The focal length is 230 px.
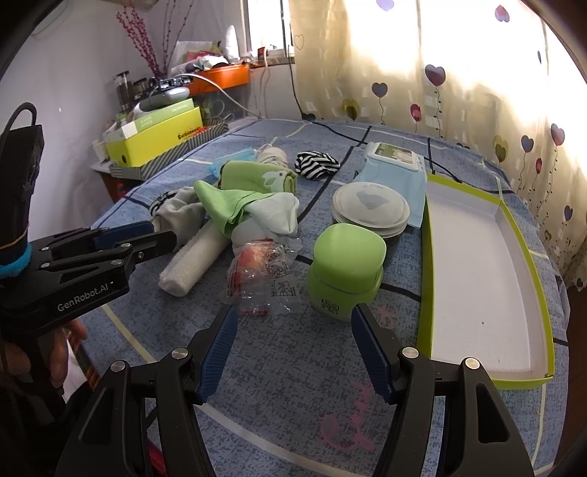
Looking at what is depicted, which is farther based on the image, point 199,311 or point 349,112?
point 349,112

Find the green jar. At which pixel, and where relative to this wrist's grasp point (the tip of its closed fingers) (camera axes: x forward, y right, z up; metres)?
[345,268], offset (0.006, 0.031, 0.025)

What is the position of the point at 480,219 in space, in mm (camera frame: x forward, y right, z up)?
(250, 280, 46)

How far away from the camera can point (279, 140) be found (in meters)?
0.448

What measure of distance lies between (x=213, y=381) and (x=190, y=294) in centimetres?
13.9

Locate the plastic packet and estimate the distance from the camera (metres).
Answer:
[262, 279], 0.176 metres

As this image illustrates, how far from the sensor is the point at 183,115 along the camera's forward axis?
1.654 feet

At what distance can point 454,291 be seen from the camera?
0.177 meters

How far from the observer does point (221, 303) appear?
0.616ft

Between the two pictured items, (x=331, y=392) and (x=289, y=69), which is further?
(x=289, y=69)

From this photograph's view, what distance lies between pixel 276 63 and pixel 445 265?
0.784 meters

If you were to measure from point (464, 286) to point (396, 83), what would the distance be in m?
0.549

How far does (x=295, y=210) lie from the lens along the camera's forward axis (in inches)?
8.89

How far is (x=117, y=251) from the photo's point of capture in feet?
0.357

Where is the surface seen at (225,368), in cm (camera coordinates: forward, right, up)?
(14.5, -5.0, -8.8)

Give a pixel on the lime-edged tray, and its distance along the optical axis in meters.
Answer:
(484, 279), 0.182 meters

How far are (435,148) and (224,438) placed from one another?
63.6 cm

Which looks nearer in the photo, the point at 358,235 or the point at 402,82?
the point at 358,235

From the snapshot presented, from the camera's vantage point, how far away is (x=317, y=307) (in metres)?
0.171

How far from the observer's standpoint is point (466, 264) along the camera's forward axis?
19.9cm
